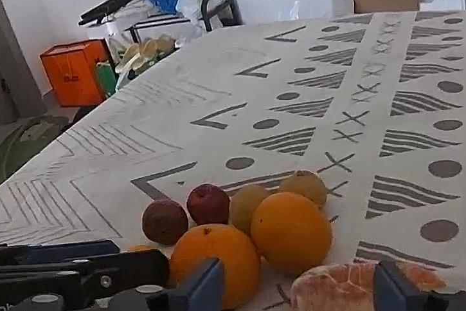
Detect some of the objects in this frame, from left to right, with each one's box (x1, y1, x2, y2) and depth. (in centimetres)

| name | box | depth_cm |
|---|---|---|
| orange box | [40, 40, 109, 107] | 233.2 |
| dark red fruit | [141, 200, 189, 245] | 25.3 |
| orange fruit | [169, 223, 261, 310] | 20.7 |
| dark red fruit | [187, 184, 230, 225] | 25.9 |
| yellow-brown fruit | [229, 185, 270, 234] | 24.6 |
| orange fruit | [250, 192, 332, 277] | 21.1 |
| yellow-brown fruit | [280, 170, 328, 209] | 24.6 |

